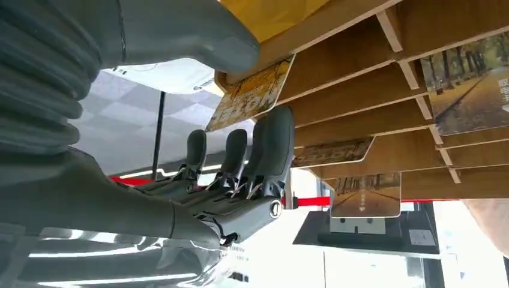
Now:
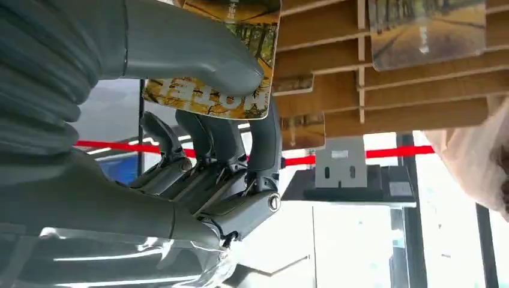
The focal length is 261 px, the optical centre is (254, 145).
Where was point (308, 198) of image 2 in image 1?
[321, 243]
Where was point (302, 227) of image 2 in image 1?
[313, 270]
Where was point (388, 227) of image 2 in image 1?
[404, 273]
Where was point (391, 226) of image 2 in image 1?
[408, 272]
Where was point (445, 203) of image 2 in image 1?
[467, 251]
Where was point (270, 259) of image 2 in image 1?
out of view
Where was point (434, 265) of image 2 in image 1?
out of view
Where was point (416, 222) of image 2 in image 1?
[436, 270]
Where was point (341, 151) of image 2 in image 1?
hidden
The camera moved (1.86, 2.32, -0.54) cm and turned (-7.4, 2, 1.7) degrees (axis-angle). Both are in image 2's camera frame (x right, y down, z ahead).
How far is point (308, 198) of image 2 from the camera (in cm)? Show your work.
In image 1: (321, 243)
Lens distortion: small
Without the rotation = (321, 243) rotated by (7.4, -2, -1.7) degrees = (311, 204)
Shift in y = 204 - 198 = 6 px, too small to triangulate
Depth by eye ≈ 108.5 cm
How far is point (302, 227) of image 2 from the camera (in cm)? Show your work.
In image 1: (313, 270)
Lens distortion: small
Without the rotation = (313, 270) rotated by (7.4, -2, -1.7) degrees = (304, 229)
Shift in x = 304 - 302 = 2 px, too small to triangulate
Depth by eye ≈ 331.1 cm
